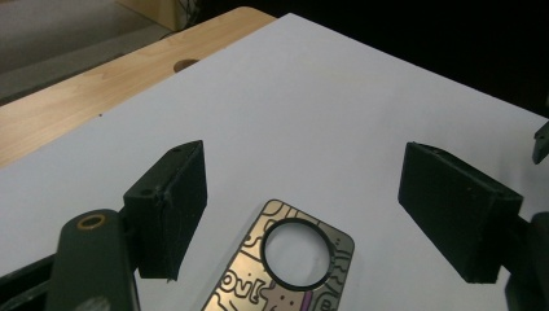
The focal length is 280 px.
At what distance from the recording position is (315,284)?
0.640 ft

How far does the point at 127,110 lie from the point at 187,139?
2.93 inches

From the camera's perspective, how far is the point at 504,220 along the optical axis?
2.64 inches

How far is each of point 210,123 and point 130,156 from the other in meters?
0.085

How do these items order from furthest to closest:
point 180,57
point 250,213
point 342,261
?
point 180,57
point 250,213
point 342,261

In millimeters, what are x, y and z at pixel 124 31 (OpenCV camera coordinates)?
(-873, -724, 1629)

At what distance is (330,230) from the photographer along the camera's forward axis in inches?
8.96

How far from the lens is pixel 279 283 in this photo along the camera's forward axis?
0.628ft

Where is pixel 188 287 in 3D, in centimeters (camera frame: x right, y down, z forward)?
(-5.9, 9.0, 19.3)

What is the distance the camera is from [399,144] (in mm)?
330

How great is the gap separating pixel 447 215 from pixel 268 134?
237 millimetres

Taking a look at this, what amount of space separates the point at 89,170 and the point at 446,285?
0.311 meters

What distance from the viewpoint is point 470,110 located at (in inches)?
15.94

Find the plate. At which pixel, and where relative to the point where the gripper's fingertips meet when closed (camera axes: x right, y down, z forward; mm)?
(246,285), offset (-28, 85, 76)

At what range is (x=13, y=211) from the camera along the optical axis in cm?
20.6

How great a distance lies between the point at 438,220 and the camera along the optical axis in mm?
83

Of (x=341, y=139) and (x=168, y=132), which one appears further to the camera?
(x=341, y=139)

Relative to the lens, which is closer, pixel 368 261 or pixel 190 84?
pixel 368 261
